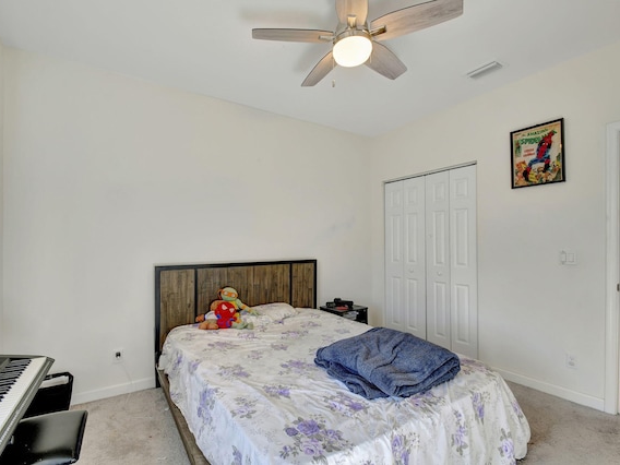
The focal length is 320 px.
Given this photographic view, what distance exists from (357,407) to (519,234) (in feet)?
7.90

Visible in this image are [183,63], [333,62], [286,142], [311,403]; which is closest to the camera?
[311,403]

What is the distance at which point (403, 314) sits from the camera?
13.4ft

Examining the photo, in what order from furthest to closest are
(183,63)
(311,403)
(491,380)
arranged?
(183,63)
(491,380)
(311,403)

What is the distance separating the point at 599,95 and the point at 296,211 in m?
2.79

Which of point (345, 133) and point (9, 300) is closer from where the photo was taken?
point (9, 300)

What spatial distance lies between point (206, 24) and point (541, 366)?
12.3 feet

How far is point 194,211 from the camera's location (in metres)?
3.07

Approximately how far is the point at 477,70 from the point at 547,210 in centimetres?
132

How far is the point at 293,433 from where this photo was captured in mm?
1254

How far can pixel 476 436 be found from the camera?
157cm

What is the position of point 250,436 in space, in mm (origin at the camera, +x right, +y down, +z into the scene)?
(-233, 790, 1255)

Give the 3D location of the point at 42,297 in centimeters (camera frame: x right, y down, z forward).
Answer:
(-203, 49, 239)

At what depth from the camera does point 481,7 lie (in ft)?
6.59

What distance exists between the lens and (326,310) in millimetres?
3778

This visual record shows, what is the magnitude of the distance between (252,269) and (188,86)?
72.7 inches

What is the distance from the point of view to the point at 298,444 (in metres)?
1.19

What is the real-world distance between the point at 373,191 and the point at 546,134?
2030 mm

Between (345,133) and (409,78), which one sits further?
(345,133)

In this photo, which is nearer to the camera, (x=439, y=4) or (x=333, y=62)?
(x=439, y=4)

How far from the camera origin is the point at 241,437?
129 cm

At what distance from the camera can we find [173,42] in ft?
7.56

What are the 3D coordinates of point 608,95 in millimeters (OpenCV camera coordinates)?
(2223, -1023, 2495)
